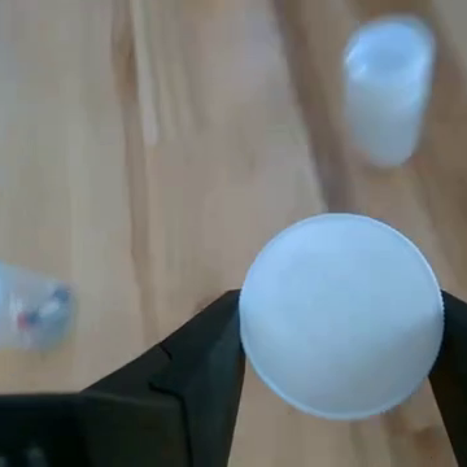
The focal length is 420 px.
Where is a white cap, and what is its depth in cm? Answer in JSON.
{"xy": [343, 299], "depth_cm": 9.0}
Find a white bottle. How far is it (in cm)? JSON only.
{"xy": [392, 49], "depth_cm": 15.1}
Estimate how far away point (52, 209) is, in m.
0.224
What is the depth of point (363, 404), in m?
0.084
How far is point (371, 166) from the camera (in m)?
0.204
